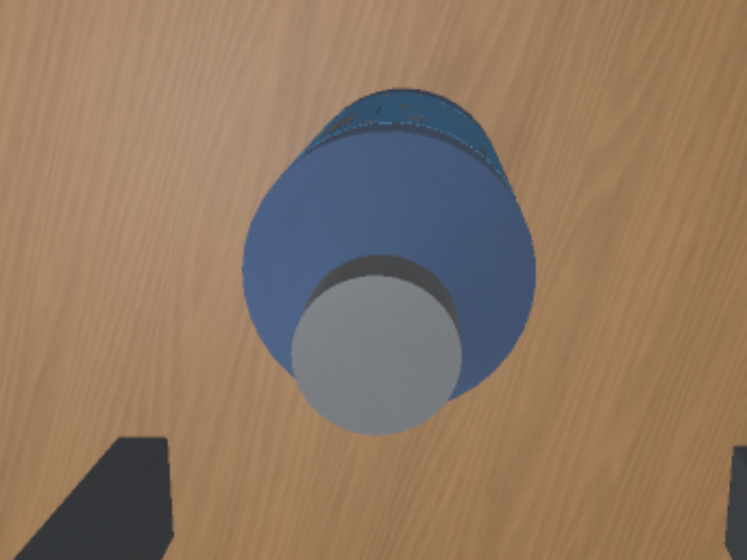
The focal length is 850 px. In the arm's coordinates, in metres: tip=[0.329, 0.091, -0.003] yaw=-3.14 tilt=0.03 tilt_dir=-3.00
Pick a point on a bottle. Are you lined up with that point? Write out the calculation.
Bottle: pixel (384, 301)
Going straight down, the gripper lands at: (445, 388)
Error right in the picture ≈ -0.011 m
Error up in the picture ≈ 0.016 m
Picture right, in the arm's axes = (cos(yaw), sin(yaw)) = (cos(-3.14), sin(-3.14)) = (-1.000, -0.002)
Picture up, in the arm's axes = (-sin(yaw), cos(yaw)) = (0.002, -1.000)
Move = error right × picture right + error up × picture up = -0.011 × (-1.000, -0.002) + 0.016 × (0.002, -1.000) = (0.011, -0.016) m
Target = tip + move = (0.329, 0.091) + (0.011, -0.016) = (0.340, 0.075) m
Distance to move = √(0.011² + (-0.016)²) = 0.019 m
Lined up (within 0.02 m)? 0.019 < 0.02, so yes
